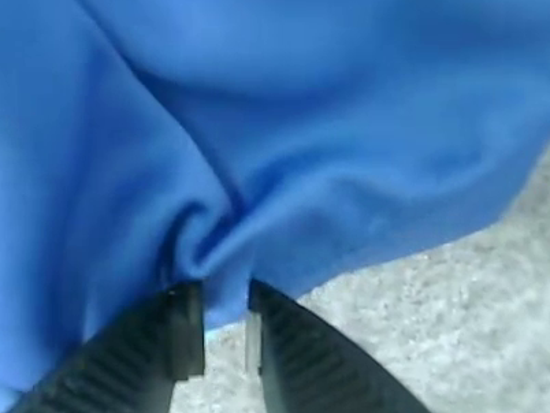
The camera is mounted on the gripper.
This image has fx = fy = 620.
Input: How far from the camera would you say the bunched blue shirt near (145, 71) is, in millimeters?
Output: 97
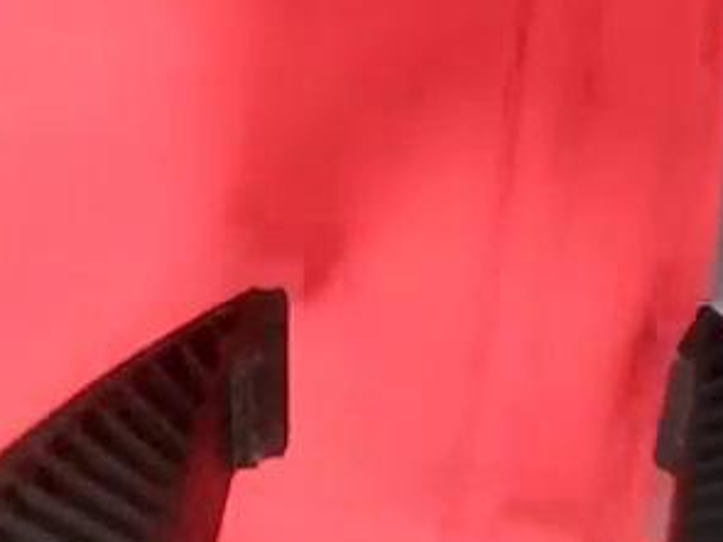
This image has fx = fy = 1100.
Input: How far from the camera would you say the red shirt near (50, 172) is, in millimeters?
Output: 139
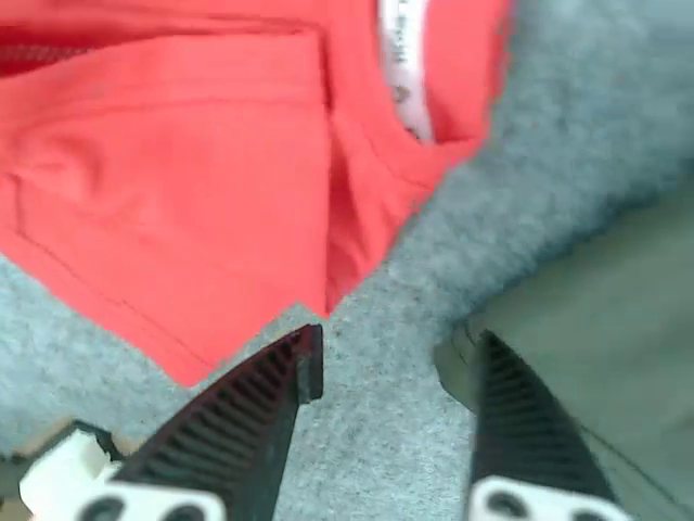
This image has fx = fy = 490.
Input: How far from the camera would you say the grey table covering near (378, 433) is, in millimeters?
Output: 238
